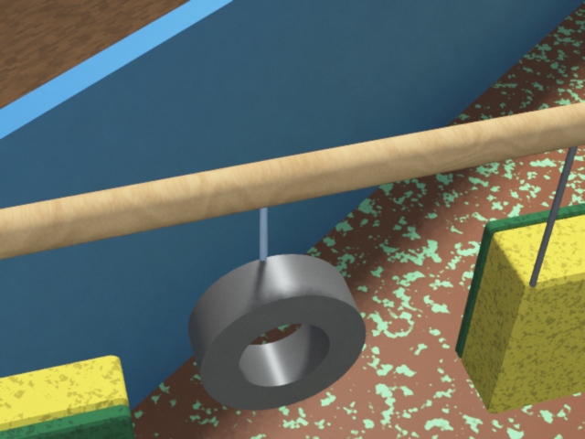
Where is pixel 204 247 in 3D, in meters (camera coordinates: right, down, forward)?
(-0.066, 0.021, 0.689)

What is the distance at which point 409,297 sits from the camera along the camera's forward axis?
80.3 centimetres

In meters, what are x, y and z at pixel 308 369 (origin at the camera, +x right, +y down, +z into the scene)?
(0.006, 0.053, 0.324)

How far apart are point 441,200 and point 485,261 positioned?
1.655ft

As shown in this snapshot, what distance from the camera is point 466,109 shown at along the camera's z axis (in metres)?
1.00

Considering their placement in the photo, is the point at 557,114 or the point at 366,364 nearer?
the point at 557,114

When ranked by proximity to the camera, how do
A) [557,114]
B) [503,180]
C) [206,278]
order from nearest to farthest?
[557,114], [206,278], [503,180]

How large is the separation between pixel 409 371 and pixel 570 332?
0.36 metres

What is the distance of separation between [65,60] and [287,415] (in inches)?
86.44

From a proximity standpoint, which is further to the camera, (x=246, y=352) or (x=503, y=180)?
(x=503, y=180)

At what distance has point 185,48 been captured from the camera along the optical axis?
0.56 meters

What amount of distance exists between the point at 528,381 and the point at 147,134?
0.28m

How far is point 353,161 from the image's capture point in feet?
0.93

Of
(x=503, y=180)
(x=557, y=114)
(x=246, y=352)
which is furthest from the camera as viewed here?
(x=503, y=180)

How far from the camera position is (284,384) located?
0.32 m

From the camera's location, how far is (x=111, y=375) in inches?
12.03

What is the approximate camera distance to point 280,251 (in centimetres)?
79.5

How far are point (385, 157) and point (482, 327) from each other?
0.498ft

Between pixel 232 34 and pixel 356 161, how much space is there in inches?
13.21

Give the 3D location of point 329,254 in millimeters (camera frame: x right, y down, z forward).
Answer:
(34, 32, 838)

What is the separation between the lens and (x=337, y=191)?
0.28 m

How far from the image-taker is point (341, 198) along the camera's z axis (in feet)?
2.78

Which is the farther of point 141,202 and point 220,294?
point 220,294
